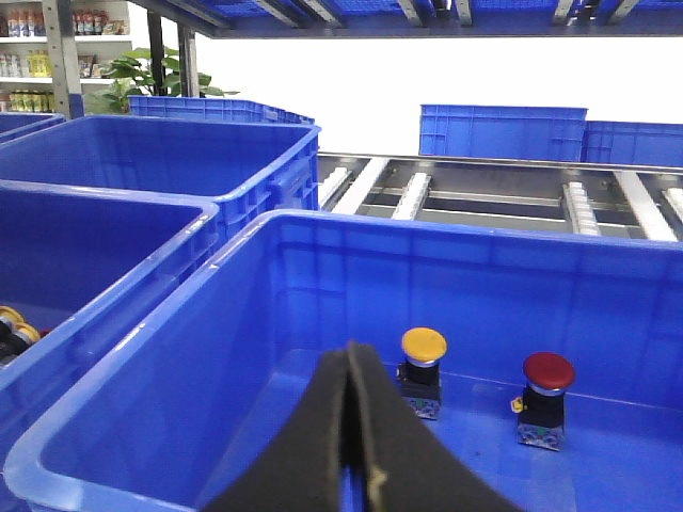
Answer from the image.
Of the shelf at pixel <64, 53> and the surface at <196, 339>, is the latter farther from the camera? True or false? False.
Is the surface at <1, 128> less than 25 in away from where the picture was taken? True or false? False.
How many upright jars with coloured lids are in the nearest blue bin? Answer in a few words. Two jars
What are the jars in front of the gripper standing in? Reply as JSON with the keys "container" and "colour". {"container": "bin", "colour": "blue"}
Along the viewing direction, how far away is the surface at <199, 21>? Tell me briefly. That's 58.5 in.
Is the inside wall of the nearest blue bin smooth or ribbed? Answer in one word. Smooth
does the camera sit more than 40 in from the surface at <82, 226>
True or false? False.
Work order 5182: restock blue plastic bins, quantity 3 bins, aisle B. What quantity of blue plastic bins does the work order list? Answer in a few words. 3 bins
